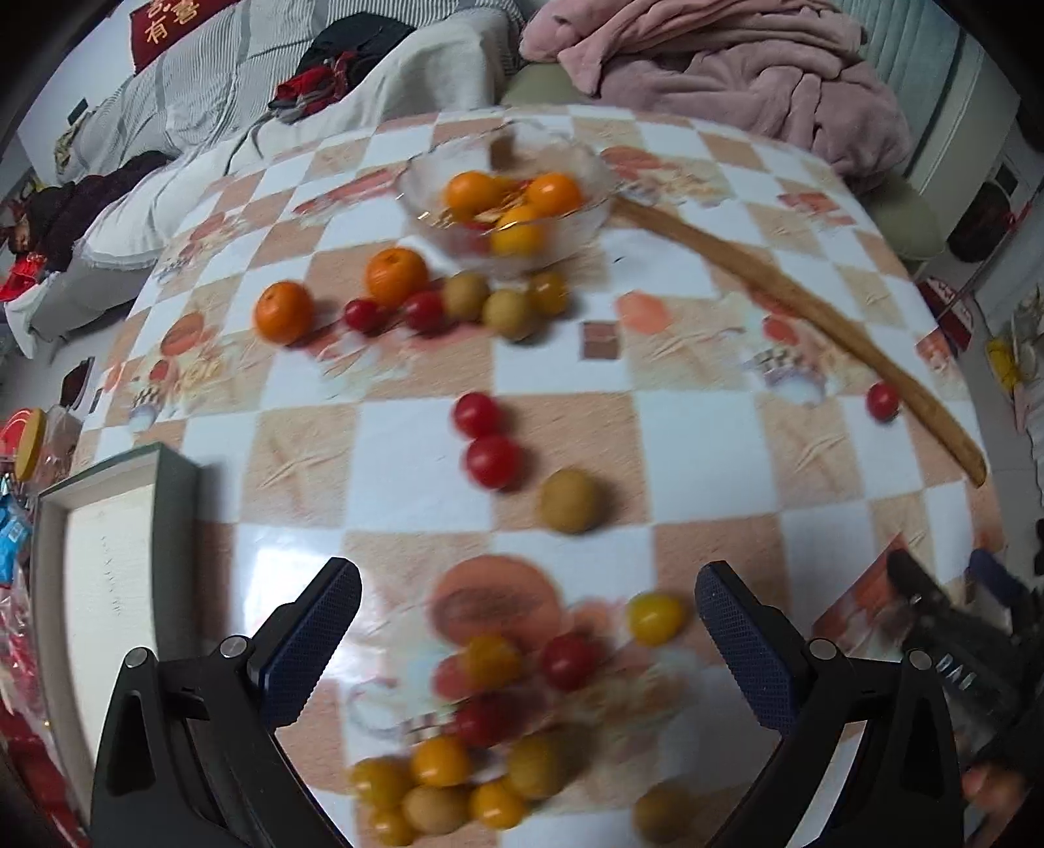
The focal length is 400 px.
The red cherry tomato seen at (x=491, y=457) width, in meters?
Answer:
0.022 m wide.
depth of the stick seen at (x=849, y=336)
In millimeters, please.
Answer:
190 mm from the camera.
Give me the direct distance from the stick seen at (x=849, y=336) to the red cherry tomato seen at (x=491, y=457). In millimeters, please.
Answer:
It comes to 237 mm.
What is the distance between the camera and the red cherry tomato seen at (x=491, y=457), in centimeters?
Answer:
Close to 15.6 cm.
